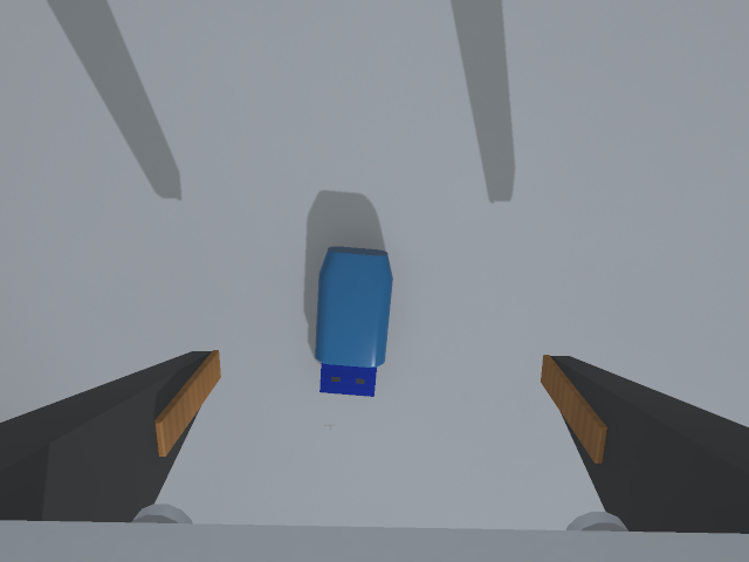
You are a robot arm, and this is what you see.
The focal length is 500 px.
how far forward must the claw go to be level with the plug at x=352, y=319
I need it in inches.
About 0.4 inches along the axis.

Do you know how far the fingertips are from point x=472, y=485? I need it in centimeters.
5.7 centimeters in a straight line.

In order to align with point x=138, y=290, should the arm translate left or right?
Going by the photo, left.

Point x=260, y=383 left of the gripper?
Yes

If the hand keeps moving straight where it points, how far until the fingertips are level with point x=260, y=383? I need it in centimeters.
I'd say 2.0 centimeters.

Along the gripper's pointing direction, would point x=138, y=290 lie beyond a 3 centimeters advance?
No

